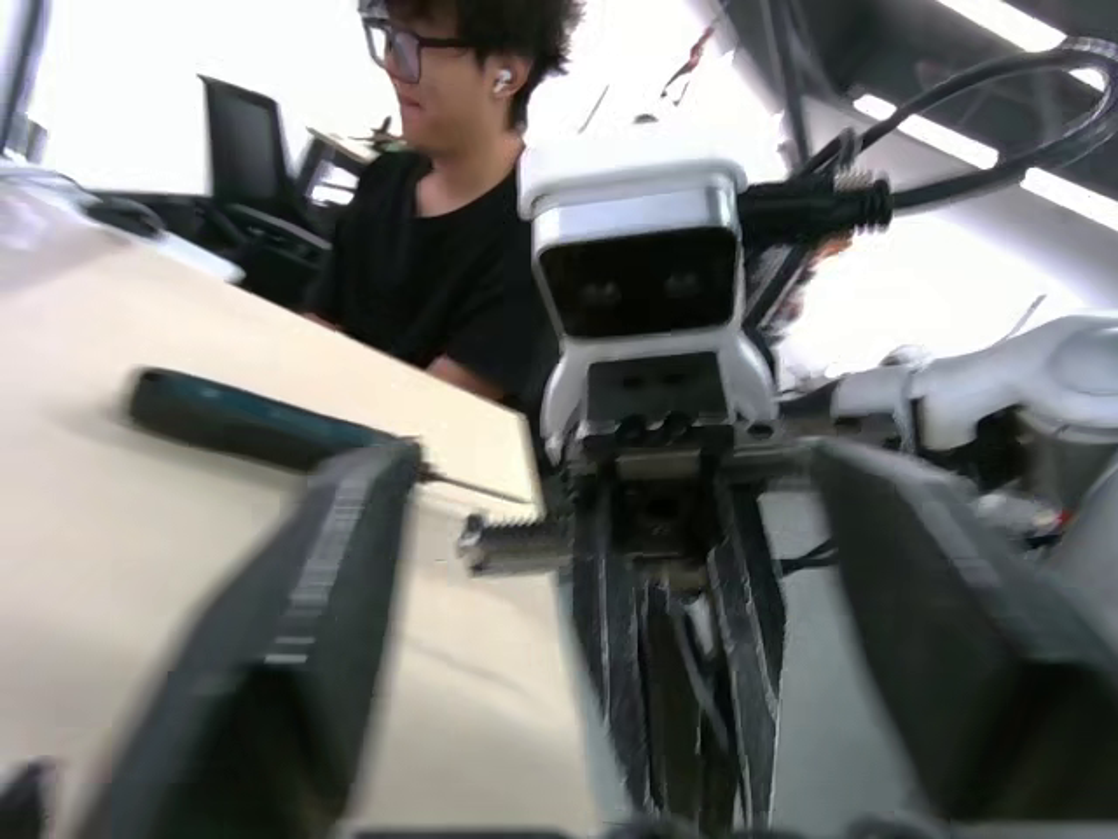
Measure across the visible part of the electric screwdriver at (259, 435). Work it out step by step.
Real size ≈ 3.7 cm
Edges: (254, 458), (269, 398)
Apparent size = sqrt((269 - 254)^2 + (458 - 398)^2) = 62 px
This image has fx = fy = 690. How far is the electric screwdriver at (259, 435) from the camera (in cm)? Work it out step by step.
Depth = focal length * real size / apparent size = 690 * 3.7 / 62 = 41.2 cm
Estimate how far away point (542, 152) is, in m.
0.137
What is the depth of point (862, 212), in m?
0.147
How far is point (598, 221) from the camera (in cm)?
13.2
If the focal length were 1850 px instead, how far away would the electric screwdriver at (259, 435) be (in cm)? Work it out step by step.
Depth = focal length * real size / apparent size = 1850 * 3.7 / 62 = 110.4 cm
